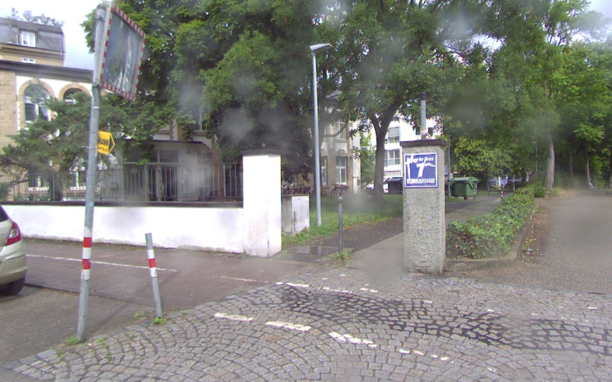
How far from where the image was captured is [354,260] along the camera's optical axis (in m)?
7.27

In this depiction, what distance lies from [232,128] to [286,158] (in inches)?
122

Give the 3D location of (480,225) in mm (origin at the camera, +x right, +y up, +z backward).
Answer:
(2898, -553, -7325)

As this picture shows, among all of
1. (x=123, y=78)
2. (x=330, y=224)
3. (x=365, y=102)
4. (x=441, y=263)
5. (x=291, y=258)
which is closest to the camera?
(x=123, y=78)

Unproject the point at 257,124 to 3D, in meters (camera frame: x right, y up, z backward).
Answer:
(-1.98, 2.61, -17.73)

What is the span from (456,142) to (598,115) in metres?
15.4

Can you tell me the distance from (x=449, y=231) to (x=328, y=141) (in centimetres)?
2871

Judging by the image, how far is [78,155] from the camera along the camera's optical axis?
18728 mm

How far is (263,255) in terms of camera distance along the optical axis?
7.89 meters

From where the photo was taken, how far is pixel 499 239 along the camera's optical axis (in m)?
7.28

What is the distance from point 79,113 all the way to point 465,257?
60.4 feet

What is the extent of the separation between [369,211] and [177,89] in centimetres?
1032

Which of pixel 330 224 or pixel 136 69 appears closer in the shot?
pixel 136 69

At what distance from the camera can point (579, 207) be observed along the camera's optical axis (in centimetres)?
1789

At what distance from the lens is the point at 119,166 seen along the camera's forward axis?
2440 cm

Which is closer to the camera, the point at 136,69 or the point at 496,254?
the point at 136,69

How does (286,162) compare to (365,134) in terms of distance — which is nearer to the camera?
(286,162)

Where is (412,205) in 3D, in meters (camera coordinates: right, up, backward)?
(1.62, -0.21, -6.68)

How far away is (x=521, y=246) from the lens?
7971 millimetres

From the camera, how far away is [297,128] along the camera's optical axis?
17.4m

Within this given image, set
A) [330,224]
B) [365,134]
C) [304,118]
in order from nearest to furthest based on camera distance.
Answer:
[330,224] < [304,118] < [365,134]

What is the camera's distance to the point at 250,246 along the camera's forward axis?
808 cm

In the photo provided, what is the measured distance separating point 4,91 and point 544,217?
1025 inches
